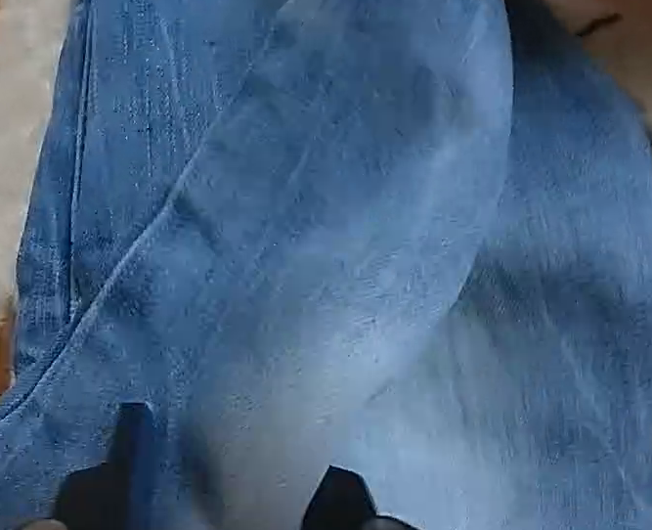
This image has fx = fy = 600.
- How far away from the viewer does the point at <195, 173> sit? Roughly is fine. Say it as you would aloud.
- Twelve centimetres
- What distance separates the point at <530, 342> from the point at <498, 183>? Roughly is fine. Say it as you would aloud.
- Four centimetres
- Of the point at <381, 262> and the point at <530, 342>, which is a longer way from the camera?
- The point at <530, 342>
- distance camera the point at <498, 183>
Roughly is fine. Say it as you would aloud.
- Twelve centimetres
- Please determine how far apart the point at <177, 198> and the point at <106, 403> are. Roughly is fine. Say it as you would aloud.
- Four centimetres
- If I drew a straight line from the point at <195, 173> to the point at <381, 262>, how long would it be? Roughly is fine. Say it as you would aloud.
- Four centimetres
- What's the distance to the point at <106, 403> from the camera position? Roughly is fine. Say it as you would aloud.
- Eleven centimetres
